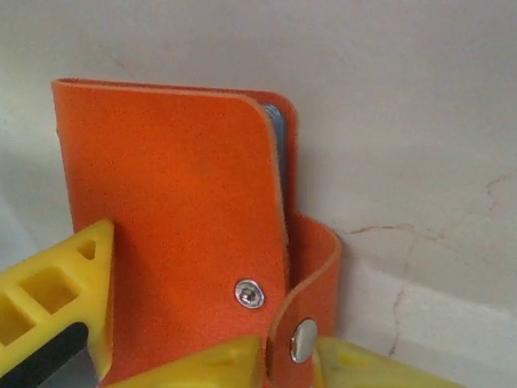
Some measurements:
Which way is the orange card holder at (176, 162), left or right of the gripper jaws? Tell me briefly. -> Easy: left.
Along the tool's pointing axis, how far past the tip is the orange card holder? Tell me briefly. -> 3.2cm along the approach axis.
